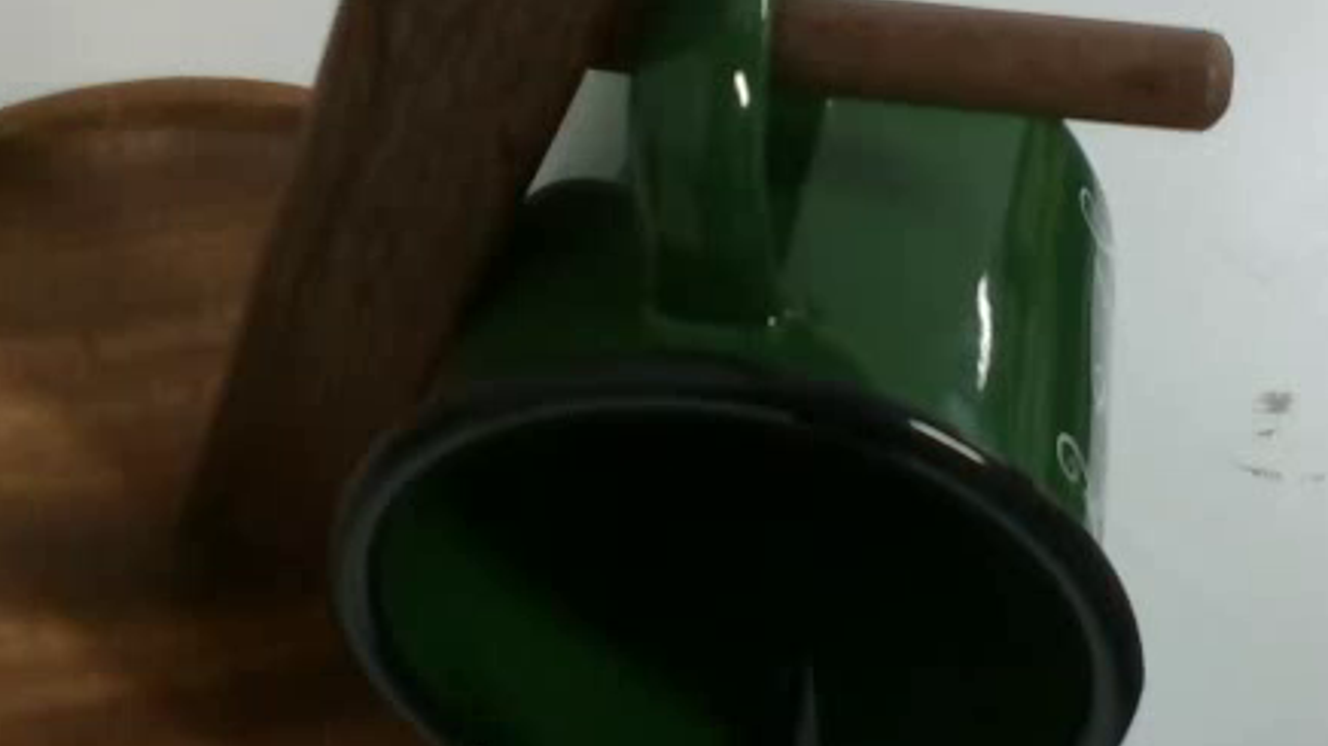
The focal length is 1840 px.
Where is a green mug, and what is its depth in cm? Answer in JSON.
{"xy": [766, 412], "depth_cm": 18.2}
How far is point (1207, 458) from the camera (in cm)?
38.6
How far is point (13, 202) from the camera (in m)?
0.28
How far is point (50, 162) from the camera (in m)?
0.29
